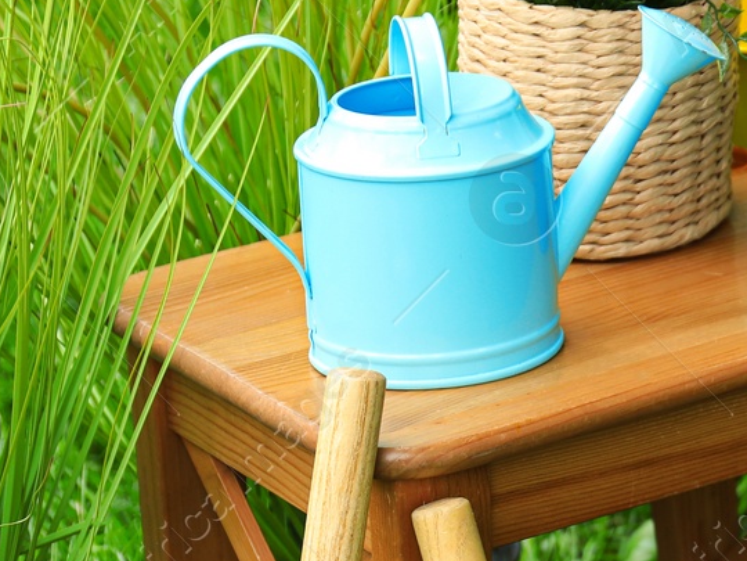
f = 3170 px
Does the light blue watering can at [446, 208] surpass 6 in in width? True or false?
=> True
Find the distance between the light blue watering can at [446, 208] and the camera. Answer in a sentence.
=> The light blue watering can at [446, 208] lies at roughly 171.1 cm from the camera.
